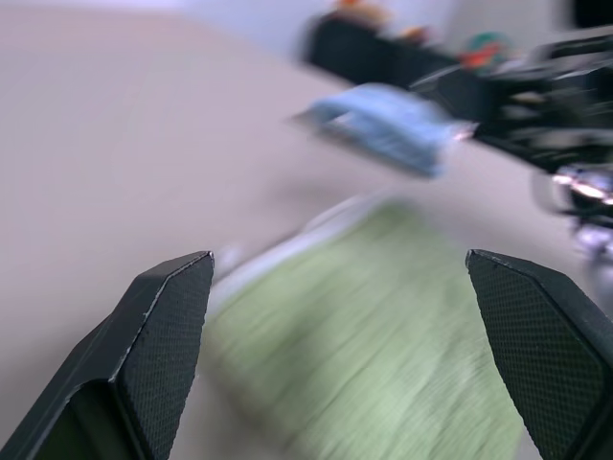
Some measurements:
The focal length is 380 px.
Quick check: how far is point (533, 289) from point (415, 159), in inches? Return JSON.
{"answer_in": 13.5}
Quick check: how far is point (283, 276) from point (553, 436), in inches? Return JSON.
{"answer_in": 5.2}
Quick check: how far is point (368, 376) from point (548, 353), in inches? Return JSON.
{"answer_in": 3.7}
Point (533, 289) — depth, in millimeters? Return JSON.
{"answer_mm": 73}
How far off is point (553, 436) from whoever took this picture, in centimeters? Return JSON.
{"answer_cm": 6.6}
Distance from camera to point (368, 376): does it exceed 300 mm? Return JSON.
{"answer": false}
